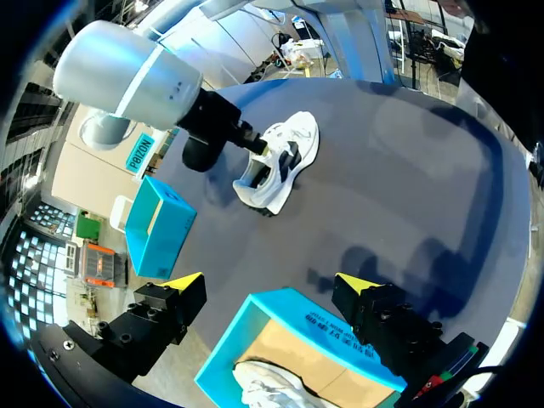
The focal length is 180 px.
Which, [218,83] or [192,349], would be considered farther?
[218,83]

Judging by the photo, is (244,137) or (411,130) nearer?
(244,137)

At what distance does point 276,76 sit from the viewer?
2021 millimetres

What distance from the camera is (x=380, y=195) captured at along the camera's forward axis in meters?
0.321

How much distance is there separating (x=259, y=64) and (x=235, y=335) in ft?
10.337

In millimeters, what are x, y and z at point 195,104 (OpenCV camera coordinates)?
(-93, -129, 183)

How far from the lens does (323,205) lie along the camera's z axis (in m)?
0.380

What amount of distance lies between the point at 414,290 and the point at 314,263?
0.221m

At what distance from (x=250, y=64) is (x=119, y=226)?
2.962m

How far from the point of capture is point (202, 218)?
1.874ft

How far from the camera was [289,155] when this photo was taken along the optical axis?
38.7 cm

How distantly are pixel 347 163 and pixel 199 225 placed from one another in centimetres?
48.4

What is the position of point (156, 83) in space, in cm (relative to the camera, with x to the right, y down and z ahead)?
(-11.6, -12.7, 12.3)

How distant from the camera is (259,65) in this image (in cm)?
218.6

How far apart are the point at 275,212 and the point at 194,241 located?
318 mm

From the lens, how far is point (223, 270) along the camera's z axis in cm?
46.1

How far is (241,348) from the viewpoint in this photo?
12.47 inches

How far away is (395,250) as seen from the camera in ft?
0.901

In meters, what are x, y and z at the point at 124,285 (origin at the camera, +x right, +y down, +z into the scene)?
(-3.015, 1.592, 2.533)

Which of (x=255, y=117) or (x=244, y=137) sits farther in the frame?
(x=255, y=117)

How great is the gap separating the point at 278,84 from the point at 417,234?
0.708m

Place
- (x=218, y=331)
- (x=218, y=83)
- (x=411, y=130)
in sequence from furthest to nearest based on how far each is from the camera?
1. (x=218, y=83)
2. (x=218, y=331)
3. (x=411, y=130)

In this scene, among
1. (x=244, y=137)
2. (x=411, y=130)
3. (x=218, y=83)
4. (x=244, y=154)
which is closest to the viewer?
(x=244, y=137)
